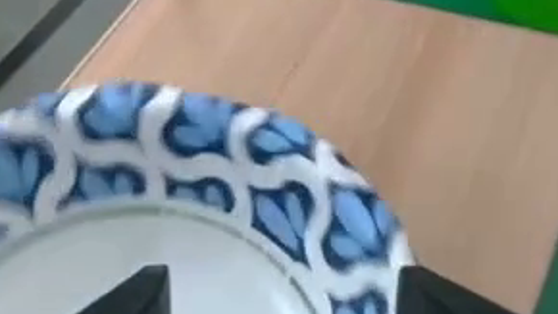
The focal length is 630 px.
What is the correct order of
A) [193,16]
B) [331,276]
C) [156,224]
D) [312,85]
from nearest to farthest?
1. [331,276]
2. [156,224]
3. [312,85]
4. [193,16]

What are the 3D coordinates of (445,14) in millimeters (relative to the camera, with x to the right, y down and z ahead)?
(65, -56, 255)

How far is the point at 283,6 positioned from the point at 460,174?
0.111 metres

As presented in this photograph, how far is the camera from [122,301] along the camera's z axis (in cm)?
8.7

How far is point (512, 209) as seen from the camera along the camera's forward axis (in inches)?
7.93

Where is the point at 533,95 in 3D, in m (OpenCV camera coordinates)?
(0.089, -0.021, 0.226)

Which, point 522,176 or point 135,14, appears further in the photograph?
point 135,14

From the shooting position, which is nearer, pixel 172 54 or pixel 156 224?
pixel 156 224

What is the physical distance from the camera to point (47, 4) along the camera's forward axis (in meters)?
1.794

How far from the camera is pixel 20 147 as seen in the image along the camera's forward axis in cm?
19.6

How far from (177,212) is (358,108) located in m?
0.078

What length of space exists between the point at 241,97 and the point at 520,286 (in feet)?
0.398

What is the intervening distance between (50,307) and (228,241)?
0.205 ft

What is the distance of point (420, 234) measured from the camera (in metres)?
0.201

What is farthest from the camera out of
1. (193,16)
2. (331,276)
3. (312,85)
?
(193,16)

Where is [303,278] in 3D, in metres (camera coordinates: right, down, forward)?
(0.007, 0.036, 0.187)

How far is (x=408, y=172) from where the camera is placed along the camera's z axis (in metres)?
0.215

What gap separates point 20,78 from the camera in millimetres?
1623

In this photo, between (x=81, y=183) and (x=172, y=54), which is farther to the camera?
(x=172, y=54)

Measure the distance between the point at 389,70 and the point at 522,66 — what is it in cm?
4.7

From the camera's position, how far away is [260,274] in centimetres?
19.2

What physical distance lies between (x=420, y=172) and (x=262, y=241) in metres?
0.060

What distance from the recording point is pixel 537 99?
225mm
